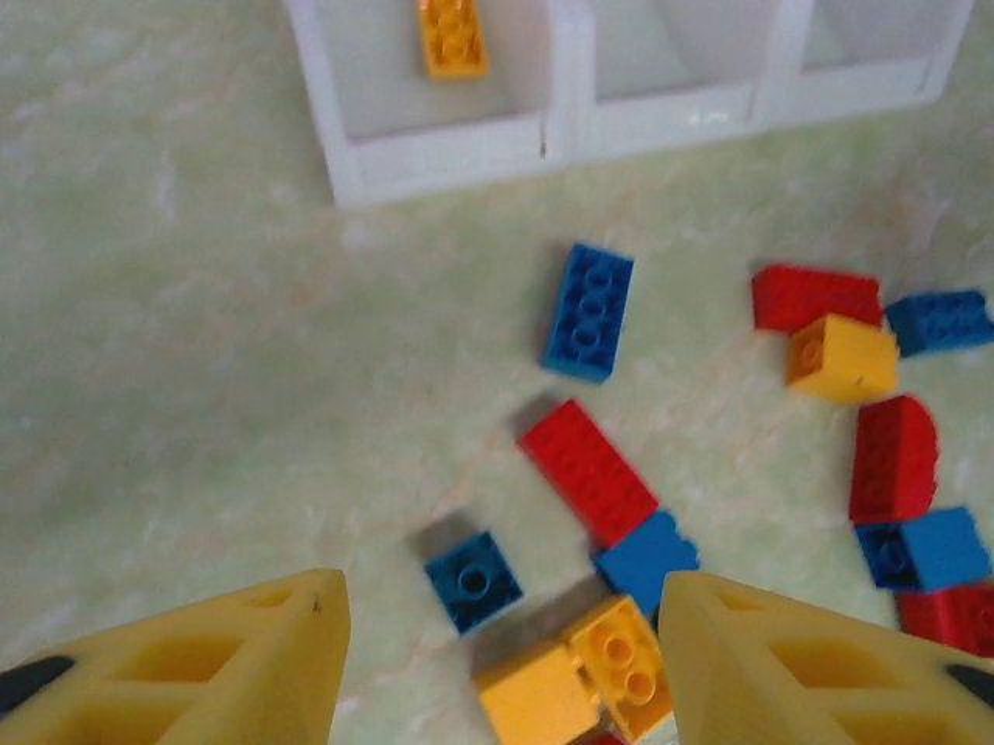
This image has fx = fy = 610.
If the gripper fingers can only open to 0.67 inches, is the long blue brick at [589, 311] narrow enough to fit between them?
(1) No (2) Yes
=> (1)
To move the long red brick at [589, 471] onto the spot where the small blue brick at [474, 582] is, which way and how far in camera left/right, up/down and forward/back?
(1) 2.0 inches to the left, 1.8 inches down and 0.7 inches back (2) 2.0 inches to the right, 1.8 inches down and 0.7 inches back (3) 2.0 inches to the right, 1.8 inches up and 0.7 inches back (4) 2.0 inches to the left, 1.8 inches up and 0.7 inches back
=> (1)
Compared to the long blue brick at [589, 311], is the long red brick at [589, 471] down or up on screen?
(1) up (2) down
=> (2)
